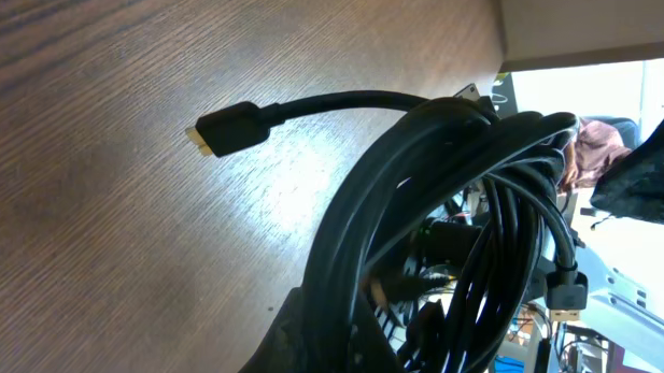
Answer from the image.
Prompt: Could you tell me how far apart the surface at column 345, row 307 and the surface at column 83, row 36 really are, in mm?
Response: Straight line: 195 mm.

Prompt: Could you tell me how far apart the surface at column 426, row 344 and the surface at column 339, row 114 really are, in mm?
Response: Straight line: 237 mm.

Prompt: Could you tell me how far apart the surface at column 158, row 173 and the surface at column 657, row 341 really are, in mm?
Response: Straight line: 436 mm.

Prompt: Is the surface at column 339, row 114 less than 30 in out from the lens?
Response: yes

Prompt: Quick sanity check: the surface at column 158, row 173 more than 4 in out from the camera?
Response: yes

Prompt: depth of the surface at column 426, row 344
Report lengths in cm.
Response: Estimated at 14.0 cm.

